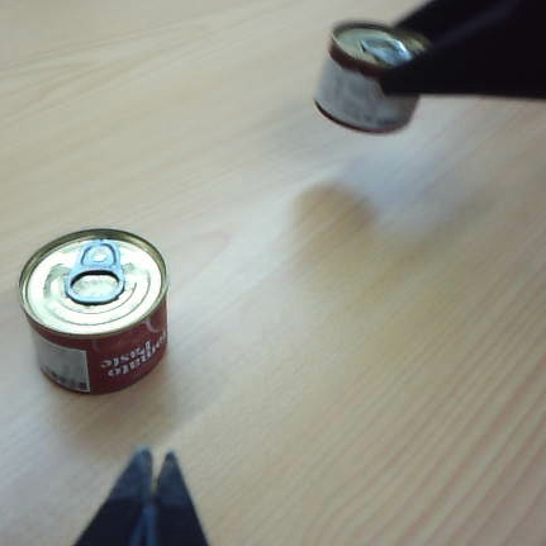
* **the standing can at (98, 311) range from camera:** 20.3 centimeters.
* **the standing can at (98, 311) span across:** 5.1 centimeters.
